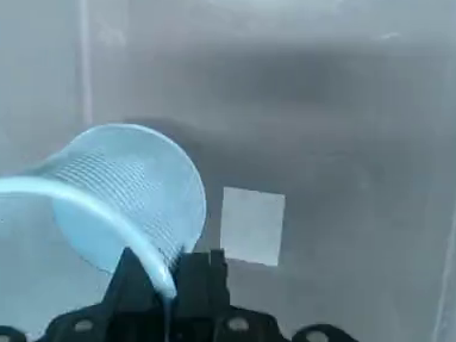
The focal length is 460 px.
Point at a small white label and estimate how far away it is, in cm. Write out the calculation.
Location: (253, 213)
Opposite edges: (221, 223), (281, 230)
Apparent size = √((281 − 221)² + (230 − 223)²) = 60 px
Real size ≈ 3.5 cm
Depth = focal length × real size ÷ apparent size = 460 × 3.5 ÷ 60 = 26.8 cm
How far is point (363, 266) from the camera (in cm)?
26.2
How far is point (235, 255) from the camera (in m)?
0.277
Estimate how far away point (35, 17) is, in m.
0.229
